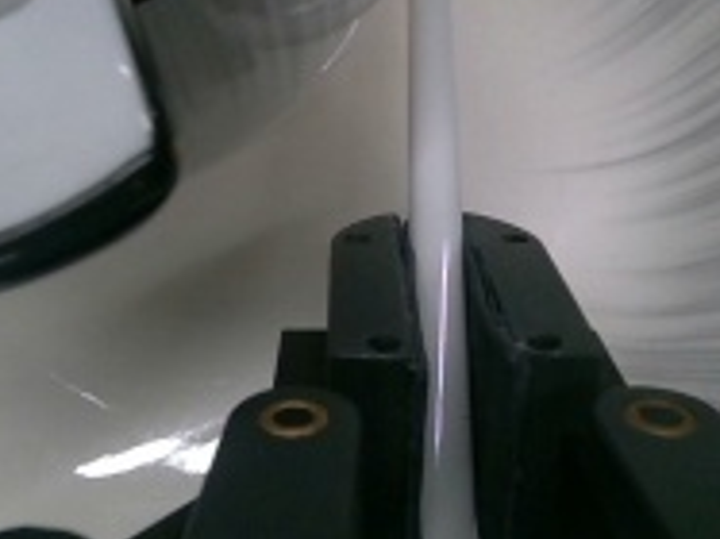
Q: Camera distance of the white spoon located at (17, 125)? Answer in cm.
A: Its depth is about 4.6 cm.
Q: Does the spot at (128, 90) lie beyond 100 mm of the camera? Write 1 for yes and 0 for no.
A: 0
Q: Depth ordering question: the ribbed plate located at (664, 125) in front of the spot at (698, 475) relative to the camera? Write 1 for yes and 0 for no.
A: 0
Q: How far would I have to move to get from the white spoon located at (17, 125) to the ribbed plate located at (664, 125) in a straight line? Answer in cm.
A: I get 10.1 cm.
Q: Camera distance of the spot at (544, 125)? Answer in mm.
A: I'd say 134 mm.
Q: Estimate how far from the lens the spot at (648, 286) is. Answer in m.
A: Depth: 0.115 m.
